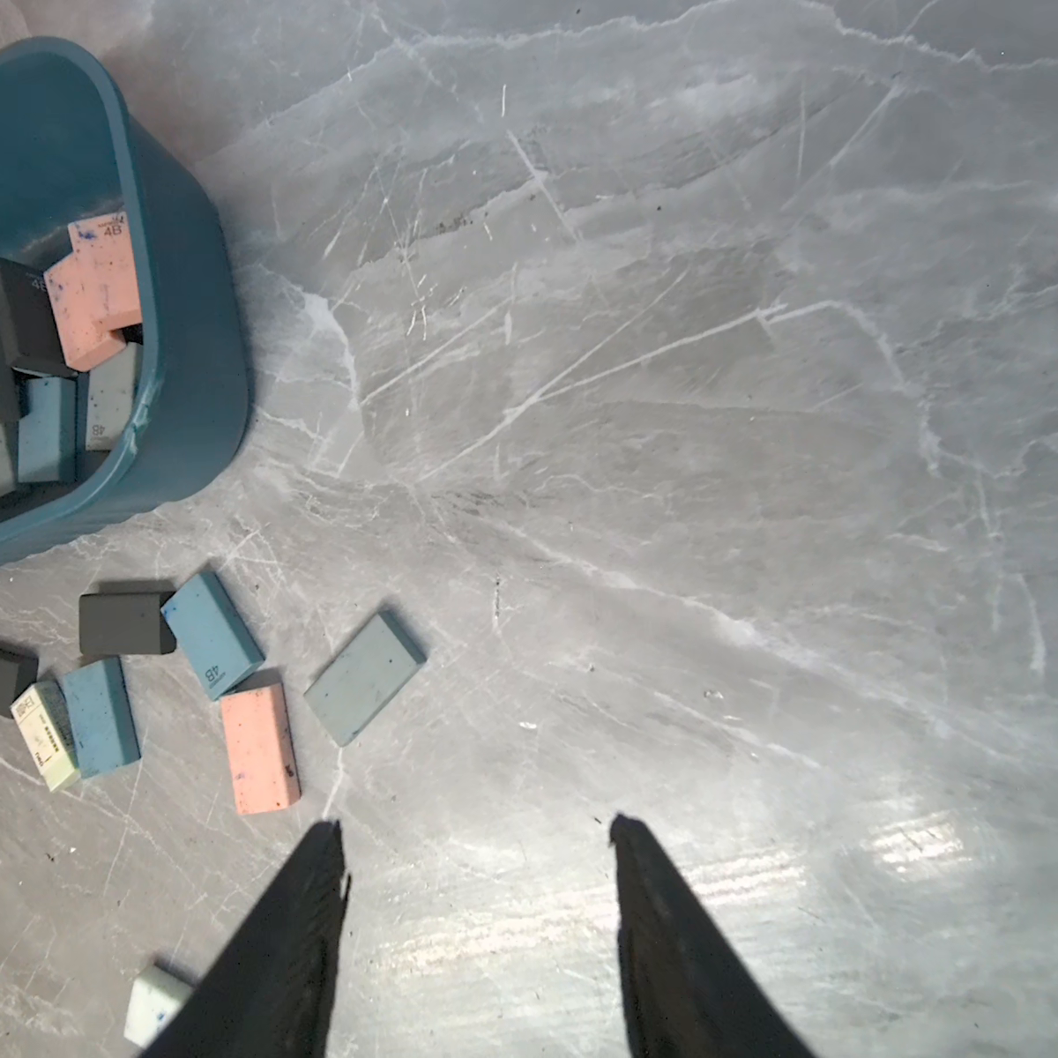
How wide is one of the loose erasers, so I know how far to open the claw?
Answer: 29 mm.
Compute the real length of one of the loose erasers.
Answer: 46 mm.
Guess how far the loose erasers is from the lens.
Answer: 244 mm.
